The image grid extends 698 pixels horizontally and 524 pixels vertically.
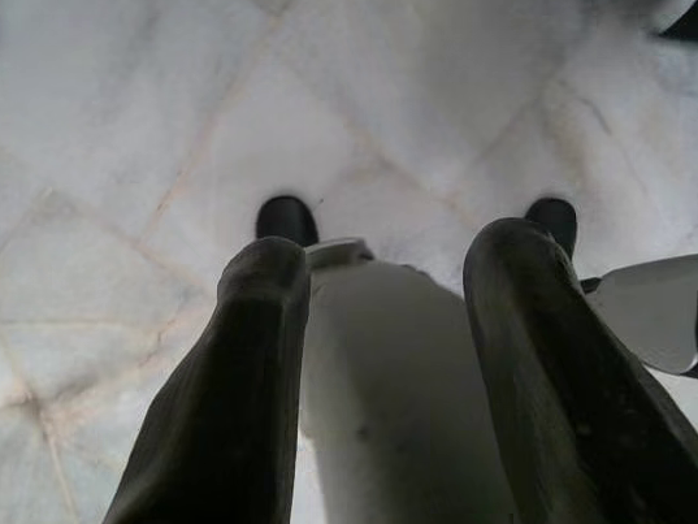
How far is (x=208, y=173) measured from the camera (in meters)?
0.566

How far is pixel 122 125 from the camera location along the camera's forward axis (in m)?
0.546

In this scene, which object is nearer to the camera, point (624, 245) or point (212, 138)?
point (212, 138)

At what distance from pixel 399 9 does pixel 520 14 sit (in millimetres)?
140

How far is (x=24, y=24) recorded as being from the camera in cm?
51.3

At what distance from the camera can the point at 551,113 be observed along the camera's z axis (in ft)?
1.986

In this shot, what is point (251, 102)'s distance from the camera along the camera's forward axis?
21.95 inches

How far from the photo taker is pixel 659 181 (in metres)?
0.644

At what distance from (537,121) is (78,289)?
1.826 ft

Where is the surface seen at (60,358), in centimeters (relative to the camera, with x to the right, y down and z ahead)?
(-32.6, 10.9, 58.7)

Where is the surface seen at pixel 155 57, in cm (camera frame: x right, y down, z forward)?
(-20.3, -21.4, 53.7)

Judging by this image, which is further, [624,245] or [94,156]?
[624,245]

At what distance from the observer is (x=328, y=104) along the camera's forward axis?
0.569 metres

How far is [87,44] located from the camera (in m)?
0.526

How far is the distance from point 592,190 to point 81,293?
60.9cm

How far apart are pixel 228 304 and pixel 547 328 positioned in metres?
0.045

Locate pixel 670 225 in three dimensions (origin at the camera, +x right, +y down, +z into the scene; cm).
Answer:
(40.9, -4.6, 65.9)

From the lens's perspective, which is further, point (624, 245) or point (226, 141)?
point (624, 245)

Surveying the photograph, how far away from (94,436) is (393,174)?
1.514ft

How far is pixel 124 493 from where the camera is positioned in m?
0.066

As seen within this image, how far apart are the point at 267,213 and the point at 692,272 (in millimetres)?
398
